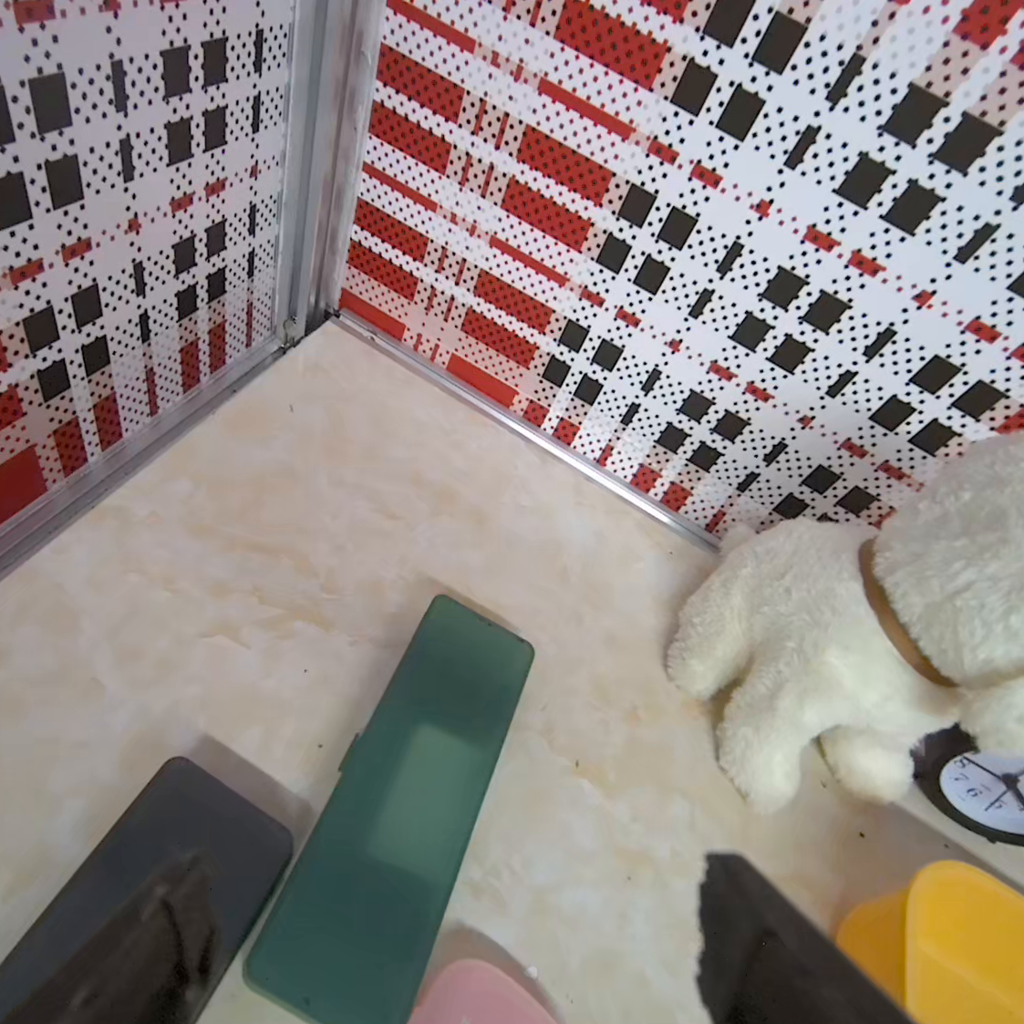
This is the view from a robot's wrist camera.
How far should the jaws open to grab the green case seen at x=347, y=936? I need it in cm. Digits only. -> 6.8
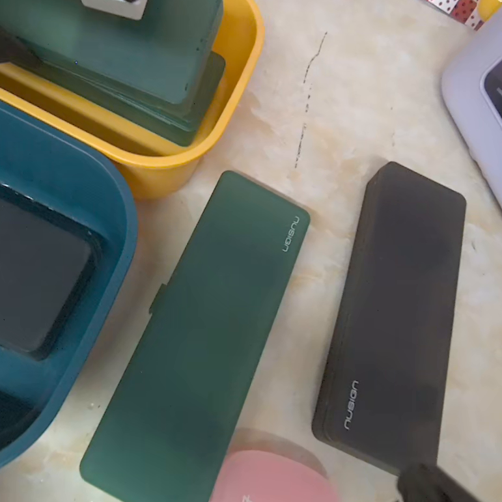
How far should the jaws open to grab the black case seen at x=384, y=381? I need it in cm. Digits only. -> 7.5
